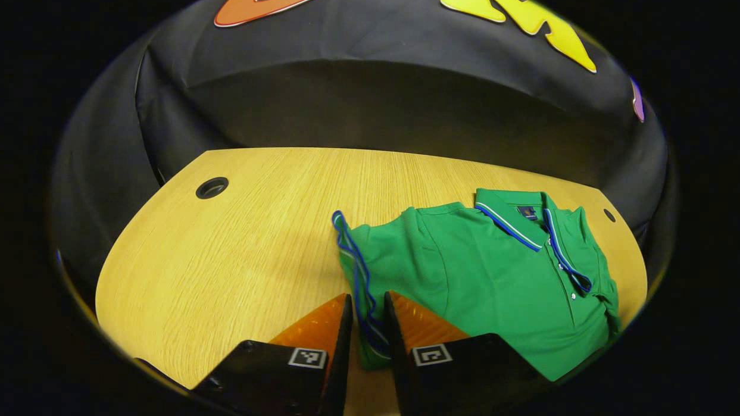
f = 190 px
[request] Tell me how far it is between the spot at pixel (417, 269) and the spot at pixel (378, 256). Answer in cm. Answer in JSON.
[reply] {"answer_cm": 3.3}
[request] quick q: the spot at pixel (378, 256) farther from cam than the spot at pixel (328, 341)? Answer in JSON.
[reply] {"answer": true}
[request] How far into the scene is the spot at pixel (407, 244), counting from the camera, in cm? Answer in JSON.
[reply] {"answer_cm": 15.5}
